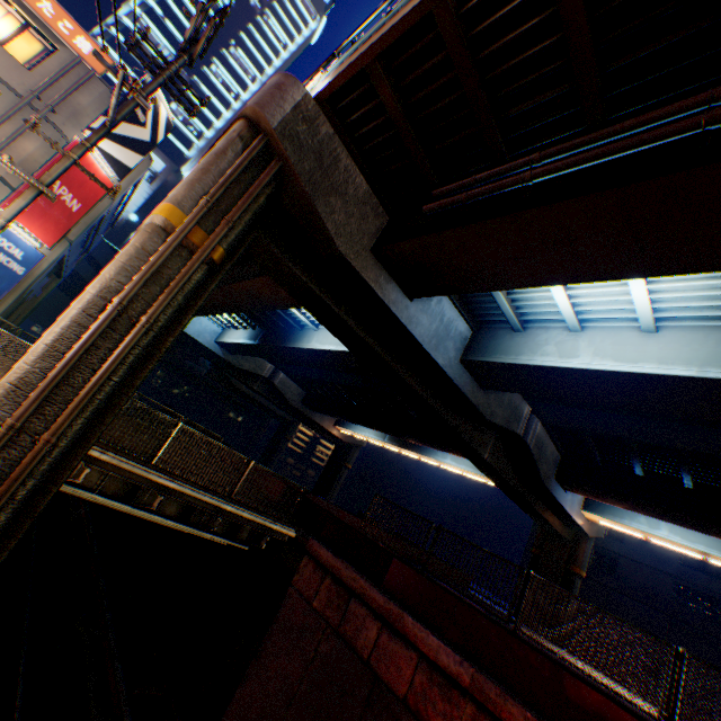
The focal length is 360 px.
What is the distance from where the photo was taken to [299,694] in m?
9.23

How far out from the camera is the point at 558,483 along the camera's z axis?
1981cm

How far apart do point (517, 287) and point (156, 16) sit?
55051mm

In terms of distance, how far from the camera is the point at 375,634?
8.86 metres

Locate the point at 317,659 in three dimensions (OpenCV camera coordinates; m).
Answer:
(-1.14, 7.85, 9.46)

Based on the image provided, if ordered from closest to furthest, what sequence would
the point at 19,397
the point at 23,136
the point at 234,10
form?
the point at 19,397 → the point at 23,136 → the point at 234,10

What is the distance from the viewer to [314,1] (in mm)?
52531

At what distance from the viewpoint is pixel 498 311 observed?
1215 cm

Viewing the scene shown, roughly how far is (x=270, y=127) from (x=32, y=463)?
25.9 feet

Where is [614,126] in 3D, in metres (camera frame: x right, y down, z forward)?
(4.18, -3.85, 5.94)

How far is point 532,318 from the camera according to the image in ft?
38.0

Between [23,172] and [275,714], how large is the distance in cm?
1365

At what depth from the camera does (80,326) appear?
21.4 feet

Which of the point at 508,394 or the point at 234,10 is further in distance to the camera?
the point at 234,10

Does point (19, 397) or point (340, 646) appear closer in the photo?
point (19, 397)

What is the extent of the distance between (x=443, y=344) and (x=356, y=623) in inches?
335

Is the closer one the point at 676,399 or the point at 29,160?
the point at 676,399

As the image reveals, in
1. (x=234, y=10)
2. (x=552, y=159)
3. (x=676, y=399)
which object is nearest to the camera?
(x=552, y=159)

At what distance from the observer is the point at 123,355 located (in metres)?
6.66

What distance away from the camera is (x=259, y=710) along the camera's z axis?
963cm

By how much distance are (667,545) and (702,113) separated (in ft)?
77.3

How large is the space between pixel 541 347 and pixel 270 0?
207 ft

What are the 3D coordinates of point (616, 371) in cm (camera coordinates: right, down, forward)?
(671, 28, 944)
